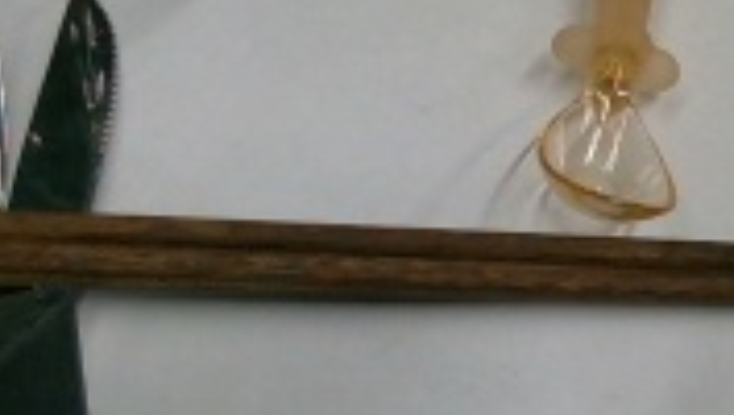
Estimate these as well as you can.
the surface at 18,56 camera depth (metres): 0.194
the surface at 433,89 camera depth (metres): 0.194
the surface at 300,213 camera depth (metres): 0.169
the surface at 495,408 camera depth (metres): 0.144
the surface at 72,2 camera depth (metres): 0.205
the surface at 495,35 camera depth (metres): 0.207
